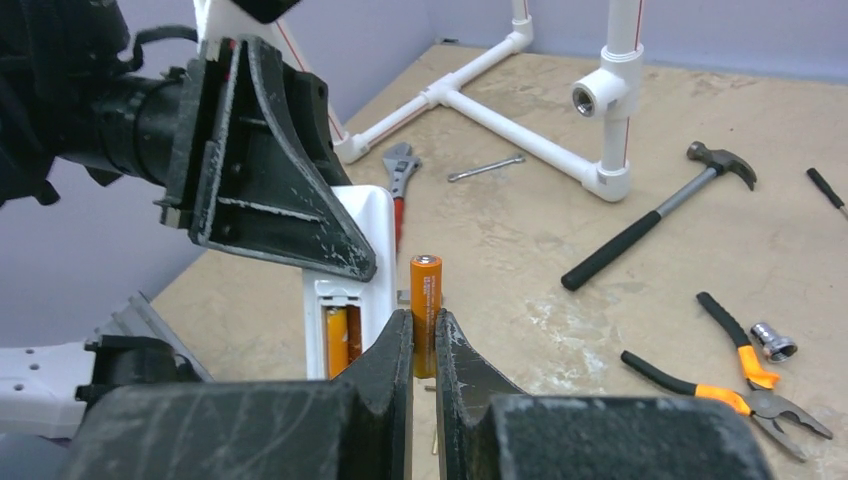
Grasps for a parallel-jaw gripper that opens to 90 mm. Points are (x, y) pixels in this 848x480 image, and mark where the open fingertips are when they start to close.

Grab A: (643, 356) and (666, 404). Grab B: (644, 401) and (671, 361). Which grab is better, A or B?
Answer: B

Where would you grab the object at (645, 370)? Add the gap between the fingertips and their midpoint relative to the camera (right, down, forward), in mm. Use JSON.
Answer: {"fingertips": [[637, 389], [656, 360]], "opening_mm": 32, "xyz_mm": [184, 110, 369]}

